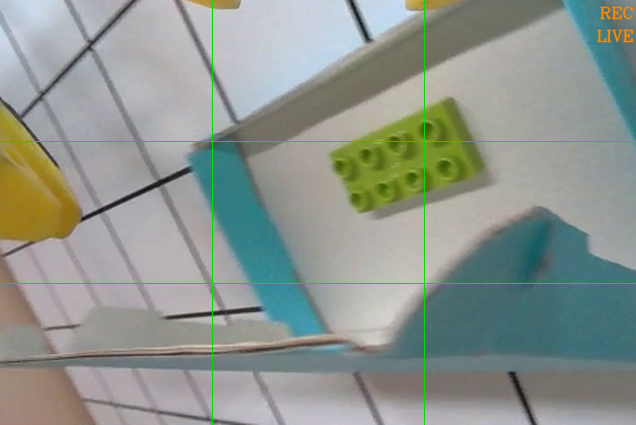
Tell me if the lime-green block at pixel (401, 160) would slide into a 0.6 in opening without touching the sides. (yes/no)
no
